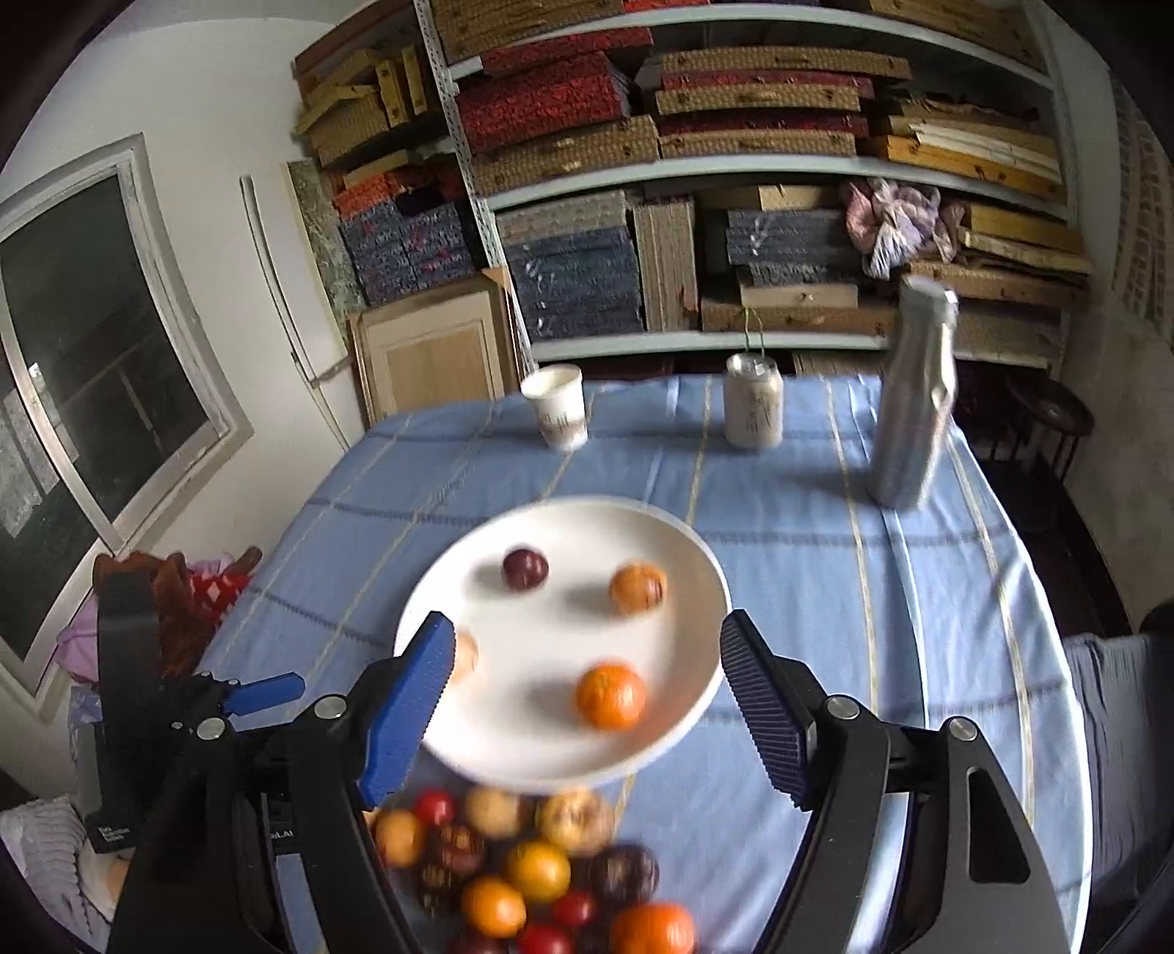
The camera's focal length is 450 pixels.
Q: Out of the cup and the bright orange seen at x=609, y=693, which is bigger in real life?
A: cup
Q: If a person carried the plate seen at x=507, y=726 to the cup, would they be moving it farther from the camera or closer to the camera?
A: farther
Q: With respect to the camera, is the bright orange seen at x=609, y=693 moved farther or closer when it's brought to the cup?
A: farther
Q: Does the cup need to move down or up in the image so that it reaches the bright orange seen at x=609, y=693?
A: down
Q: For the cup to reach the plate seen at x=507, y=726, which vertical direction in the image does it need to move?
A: down
